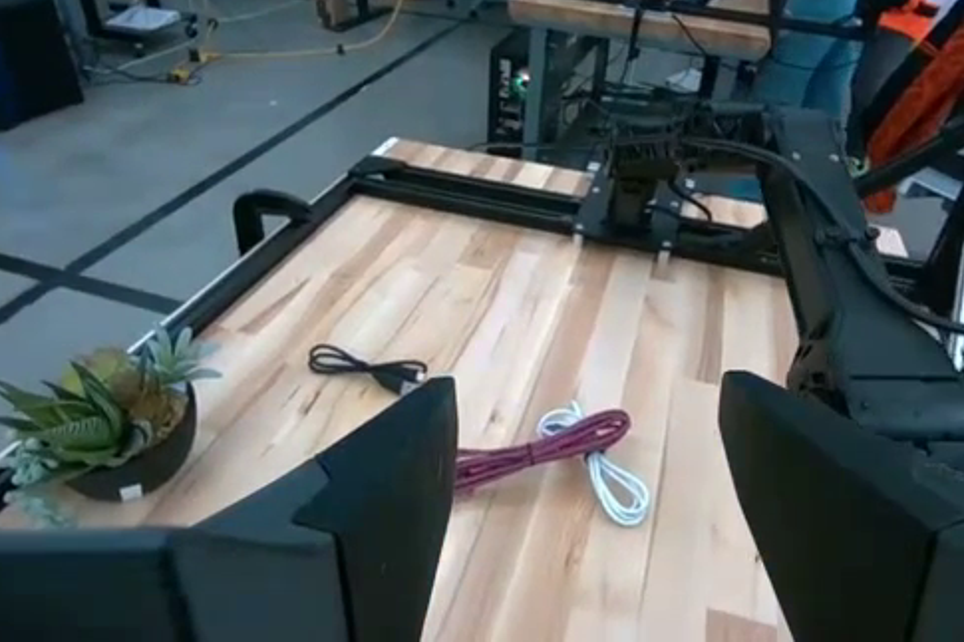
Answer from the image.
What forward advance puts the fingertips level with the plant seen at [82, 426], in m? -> 0.244 m forward.
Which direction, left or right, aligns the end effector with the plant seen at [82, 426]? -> Left, as far as I can tell.
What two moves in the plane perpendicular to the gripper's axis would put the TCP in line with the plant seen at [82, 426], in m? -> Move 0.288 m left and 0.158 m down.
